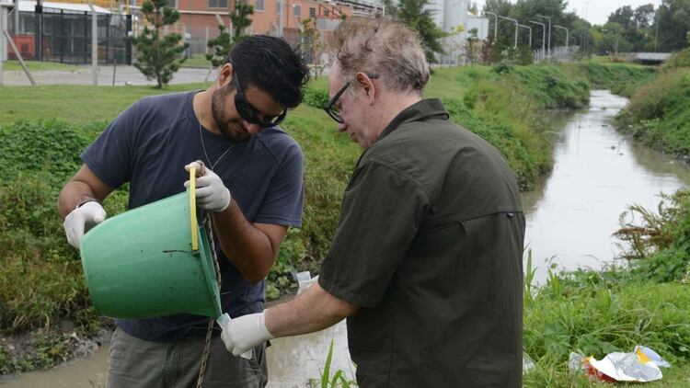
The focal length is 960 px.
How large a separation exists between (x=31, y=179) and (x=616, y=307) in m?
4.61

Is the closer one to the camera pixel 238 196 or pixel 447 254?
pixel 447 254

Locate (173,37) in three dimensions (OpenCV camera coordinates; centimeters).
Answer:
(-282, -257, 1573)

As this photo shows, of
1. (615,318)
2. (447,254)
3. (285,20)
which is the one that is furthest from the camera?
(285,20)

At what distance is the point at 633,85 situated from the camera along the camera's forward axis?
48.4 metres

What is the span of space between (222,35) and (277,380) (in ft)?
36.8

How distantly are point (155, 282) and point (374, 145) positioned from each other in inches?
26.1

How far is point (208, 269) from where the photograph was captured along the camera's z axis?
237cm

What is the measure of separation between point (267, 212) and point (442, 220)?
36.0 inches

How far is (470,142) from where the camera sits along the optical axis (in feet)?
6.95

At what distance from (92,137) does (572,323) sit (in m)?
5.03

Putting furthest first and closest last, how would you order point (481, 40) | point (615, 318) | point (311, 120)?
point (481, 40), point (311, 120), point (615, 318)

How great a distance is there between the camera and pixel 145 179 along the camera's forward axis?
277 cm

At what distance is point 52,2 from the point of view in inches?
1072

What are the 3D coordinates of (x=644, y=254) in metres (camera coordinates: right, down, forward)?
(2.81, 0.57, 9.00)

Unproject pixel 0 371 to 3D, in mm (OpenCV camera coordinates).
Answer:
(-2196, 1135, 6113)

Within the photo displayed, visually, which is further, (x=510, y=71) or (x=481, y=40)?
(x=481, y=40)

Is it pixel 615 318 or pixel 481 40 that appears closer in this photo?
pixel 615 318

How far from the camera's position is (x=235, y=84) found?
2.70 metres

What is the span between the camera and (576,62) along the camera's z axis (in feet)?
187

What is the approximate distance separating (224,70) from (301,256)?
19.5 feet

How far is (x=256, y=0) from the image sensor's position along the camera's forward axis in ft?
108

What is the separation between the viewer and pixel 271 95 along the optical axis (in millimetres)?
2699
